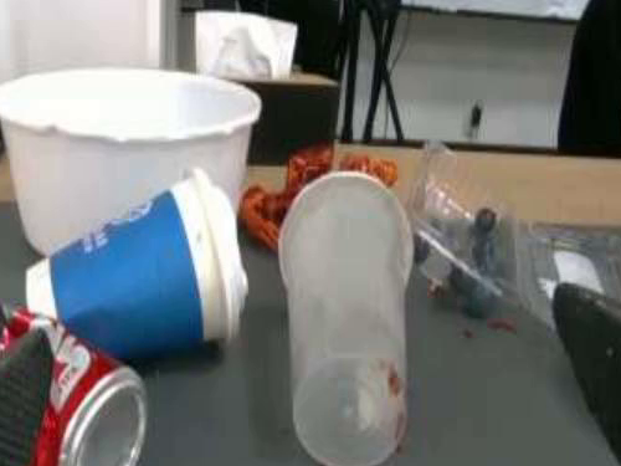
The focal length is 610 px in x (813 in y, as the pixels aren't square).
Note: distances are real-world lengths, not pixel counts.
(1) How long would a straight line from pixel column 521, row 416 to pixel column 355, row 359 be? No need to be exact.
Solution: 14 cm
(2) Report the depth value at pixel column 521, row 416. No need to be exact.
Solution: 38 cm
(3) In the actual world, pixel column 542, row 29 is how far from pixel column 476, row 8? No need to be exact.
Solution: 49 cm
